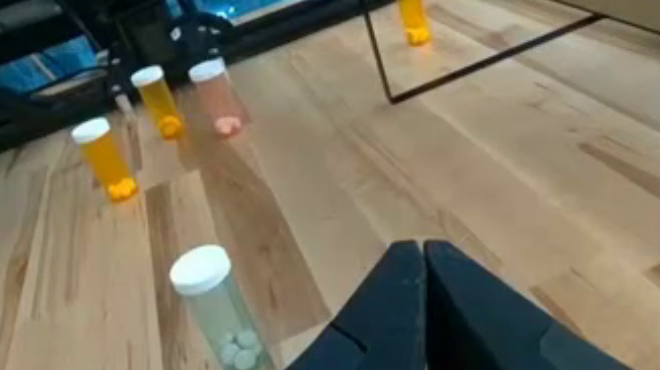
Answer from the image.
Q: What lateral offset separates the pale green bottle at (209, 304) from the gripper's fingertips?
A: Left: 3.2 in
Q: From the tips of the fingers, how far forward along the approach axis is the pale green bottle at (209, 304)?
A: About 5.9 in
